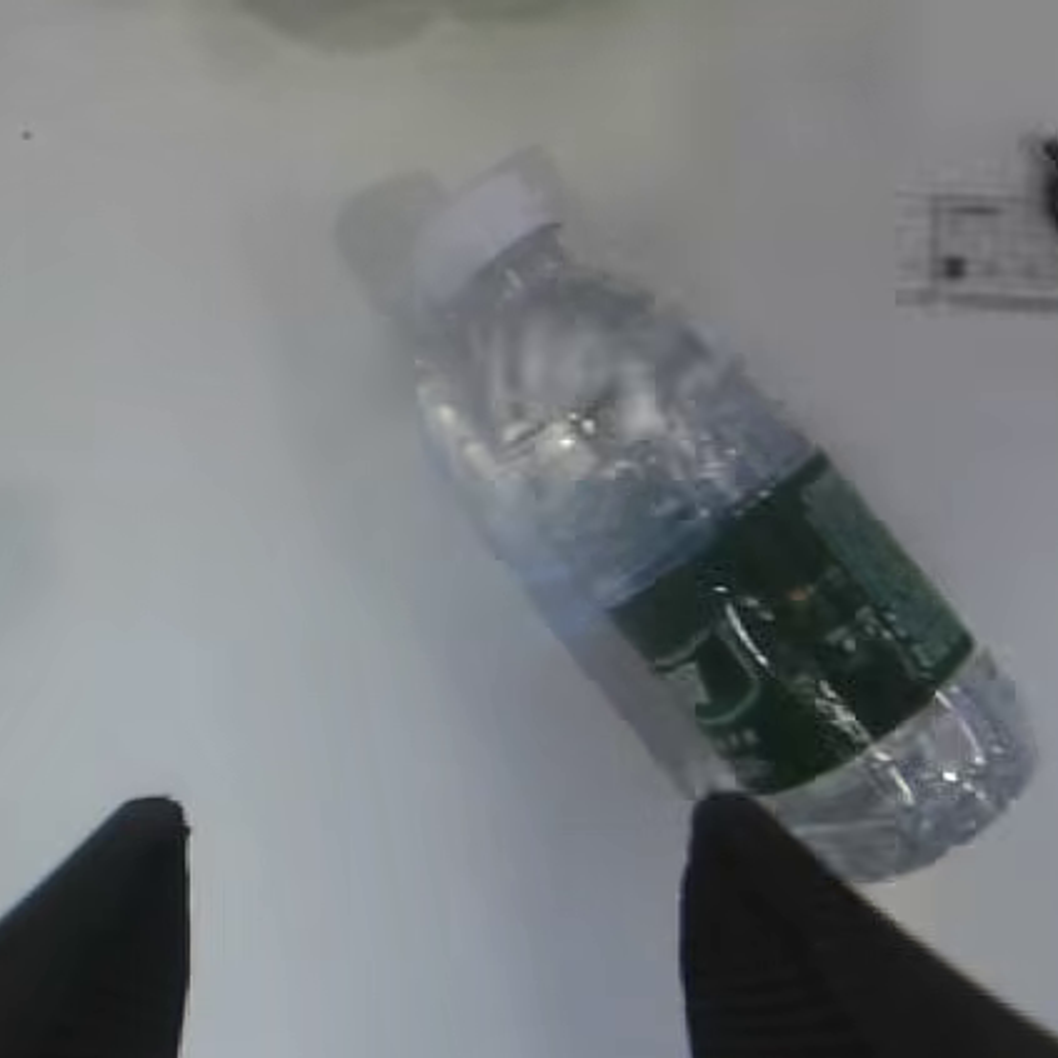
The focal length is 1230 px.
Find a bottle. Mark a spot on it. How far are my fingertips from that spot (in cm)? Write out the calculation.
Where the fingertips would meet: at (439, 883), depth ≈ 12.0 cm
Bottle: at (704, 526), depth ≈ 25.5 cm
Forward = object depth - fingertip depth = 25.5 - 12.0 = 13.5 cm
Right of the fingertips ≈ 5.7 cm
Down from the fingertips ≈ -3.8 cm
Distance = √(forward² + right² + down²) = √(13.5² + 5.7² + (-3.8)²) = 15.1 cm
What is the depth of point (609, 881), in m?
0.30
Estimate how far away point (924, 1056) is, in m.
0.07
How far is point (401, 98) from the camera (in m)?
0.32
